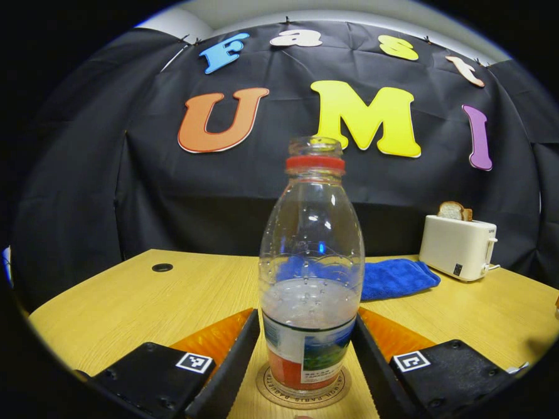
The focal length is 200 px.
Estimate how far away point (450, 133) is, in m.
0.466
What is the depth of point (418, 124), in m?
0.467
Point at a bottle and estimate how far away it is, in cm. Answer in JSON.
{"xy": [311, 263], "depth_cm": 9.3}
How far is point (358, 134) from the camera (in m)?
0.478
